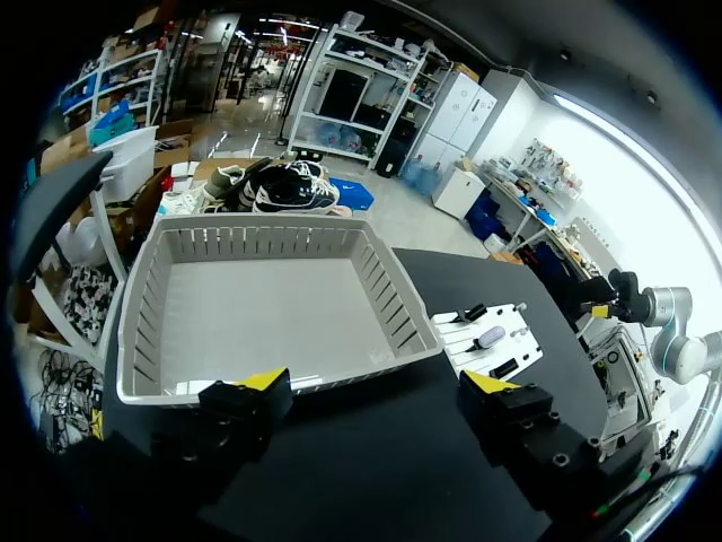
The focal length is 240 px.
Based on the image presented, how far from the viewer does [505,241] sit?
9.351 ft

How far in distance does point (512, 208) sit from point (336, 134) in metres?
2.67

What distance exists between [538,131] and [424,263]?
3986mm

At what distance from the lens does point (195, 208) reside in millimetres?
502

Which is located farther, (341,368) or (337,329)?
(337,329)

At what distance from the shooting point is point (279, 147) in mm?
2475

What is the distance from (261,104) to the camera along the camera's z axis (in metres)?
3.04

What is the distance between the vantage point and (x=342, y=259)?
1.372 ft

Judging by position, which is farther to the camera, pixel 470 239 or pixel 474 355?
pixel 470 239

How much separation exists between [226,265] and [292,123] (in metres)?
3.08

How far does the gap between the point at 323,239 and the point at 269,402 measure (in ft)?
1.06

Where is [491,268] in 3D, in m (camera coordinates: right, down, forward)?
(0.335, -0.047, 0.645)

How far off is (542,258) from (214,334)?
3076 mm

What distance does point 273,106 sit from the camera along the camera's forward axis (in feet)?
10.23

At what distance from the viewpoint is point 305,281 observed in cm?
35.3

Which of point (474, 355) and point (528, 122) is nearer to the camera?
point (474, 355)

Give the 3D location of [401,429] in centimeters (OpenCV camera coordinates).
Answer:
(2.9, 17.7, 25.1)

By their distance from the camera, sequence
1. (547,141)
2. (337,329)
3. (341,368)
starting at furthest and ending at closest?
(547,141) > (337,329) > (341,368)

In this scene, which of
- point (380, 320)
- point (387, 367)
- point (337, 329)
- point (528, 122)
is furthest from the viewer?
point (528, 122)

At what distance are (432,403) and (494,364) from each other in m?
0.16

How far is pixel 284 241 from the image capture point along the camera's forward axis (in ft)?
1.12

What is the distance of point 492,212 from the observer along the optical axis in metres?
3.04

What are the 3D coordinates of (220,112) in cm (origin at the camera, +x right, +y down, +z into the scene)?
(-297.4, -325.7, 286.6)
